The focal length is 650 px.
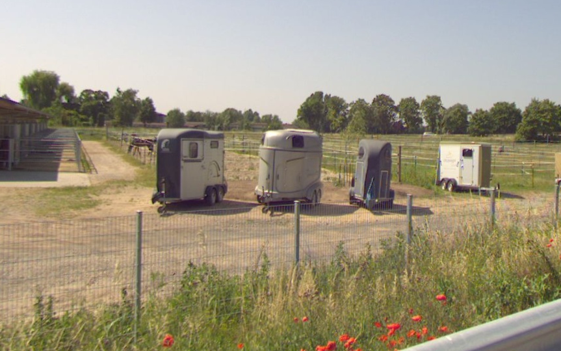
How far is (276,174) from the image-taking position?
23.1 m

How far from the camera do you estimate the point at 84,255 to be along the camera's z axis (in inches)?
589

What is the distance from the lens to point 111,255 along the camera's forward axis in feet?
49.2

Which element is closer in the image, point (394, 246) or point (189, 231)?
point (394, 246)

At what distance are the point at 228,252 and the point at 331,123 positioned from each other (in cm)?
1617

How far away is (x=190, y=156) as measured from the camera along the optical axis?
25585 millimetres

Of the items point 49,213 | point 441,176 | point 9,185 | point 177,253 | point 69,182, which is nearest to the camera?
point 177,253

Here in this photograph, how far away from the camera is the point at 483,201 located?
30.5m

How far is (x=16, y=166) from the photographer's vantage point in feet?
125

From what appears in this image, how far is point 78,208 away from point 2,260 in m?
8.75

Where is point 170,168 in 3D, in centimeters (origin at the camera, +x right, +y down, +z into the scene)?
(-371, -26, 2232)

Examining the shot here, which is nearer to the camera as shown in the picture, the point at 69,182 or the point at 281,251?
the point at 281,251

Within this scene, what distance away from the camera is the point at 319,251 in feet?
52.2

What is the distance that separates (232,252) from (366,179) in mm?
10020

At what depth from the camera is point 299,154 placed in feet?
76.7

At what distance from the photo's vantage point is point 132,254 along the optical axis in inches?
595

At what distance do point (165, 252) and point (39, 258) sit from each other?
2658mm

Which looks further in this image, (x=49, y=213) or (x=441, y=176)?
(x=441, y=176)

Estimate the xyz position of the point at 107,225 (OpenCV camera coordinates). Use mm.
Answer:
(-4988, 1365, 19313)

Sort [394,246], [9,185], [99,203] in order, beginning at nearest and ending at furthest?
[394,246]
[99,203]
[9,185]

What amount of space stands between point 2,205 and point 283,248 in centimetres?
1192

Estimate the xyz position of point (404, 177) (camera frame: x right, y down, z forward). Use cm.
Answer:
(740, 13, 3781)

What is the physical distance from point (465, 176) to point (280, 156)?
14.7m
